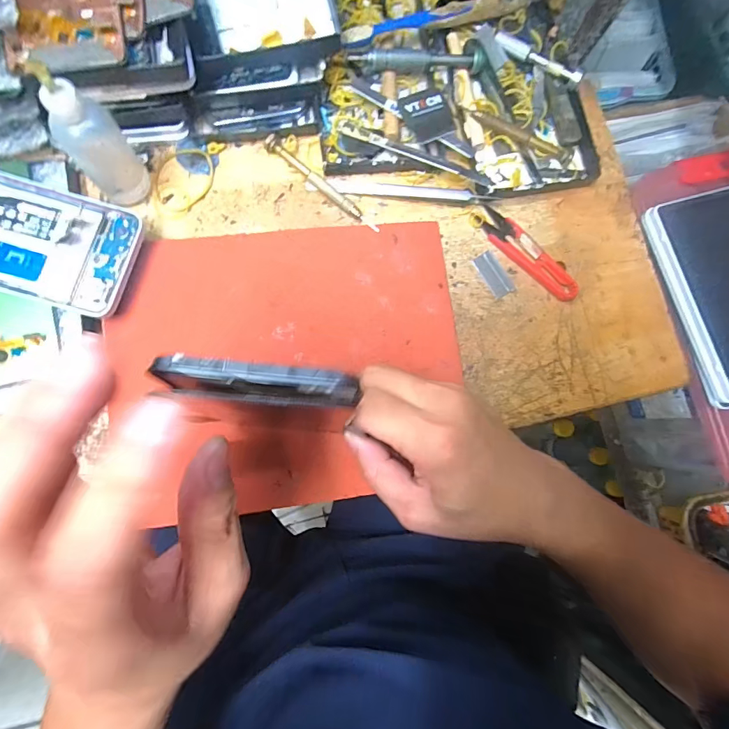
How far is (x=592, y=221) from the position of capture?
0.348m

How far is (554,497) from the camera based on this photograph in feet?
0.769

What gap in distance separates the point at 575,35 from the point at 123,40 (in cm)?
33.3

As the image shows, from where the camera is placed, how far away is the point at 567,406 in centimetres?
32.3

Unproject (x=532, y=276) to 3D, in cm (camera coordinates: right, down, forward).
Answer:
(13.6, -7.2, 33.4)

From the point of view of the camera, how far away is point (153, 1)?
0.253 meters

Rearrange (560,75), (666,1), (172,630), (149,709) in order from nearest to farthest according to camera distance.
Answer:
(172,630) → (149,709) → (560,75) → (666,1)

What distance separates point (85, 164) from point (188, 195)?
6.9 cm

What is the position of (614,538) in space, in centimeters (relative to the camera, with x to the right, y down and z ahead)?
(14.5, 10.1, 23.9)

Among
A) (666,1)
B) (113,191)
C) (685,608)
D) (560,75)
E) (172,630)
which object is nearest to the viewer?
(172,630)

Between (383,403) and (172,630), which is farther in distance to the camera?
(383,403)

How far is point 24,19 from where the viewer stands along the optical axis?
0.240 m

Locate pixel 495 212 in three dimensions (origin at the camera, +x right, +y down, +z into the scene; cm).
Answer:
(10.8, -12.5, 33.9)

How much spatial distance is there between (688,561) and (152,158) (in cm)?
46.5

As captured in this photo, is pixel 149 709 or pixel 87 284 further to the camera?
pixel 87 284

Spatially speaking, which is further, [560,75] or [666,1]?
[666,1]

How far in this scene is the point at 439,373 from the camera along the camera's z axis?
310mm

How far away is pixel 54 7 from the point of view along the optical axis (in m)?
0.245

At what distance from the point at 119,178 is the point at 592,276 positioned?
37.0 centimetres

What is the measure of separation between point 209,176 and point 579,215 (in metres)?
0.304

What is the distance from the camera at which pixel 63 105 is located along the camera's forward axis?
9.27 inches

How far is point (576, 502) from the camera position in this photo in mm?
239

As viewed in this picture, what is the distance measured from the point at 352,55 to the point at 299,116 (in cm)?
5.9
